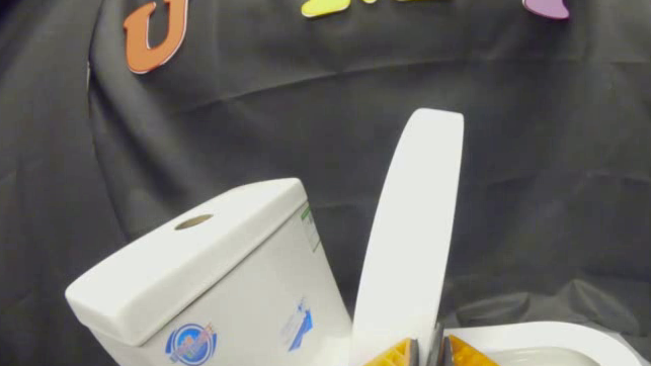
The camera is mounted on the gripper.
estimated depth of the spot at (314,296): 45cm
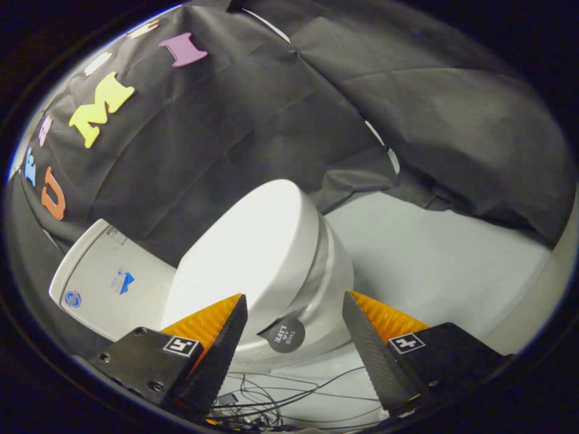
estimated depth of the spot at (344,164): 95cm
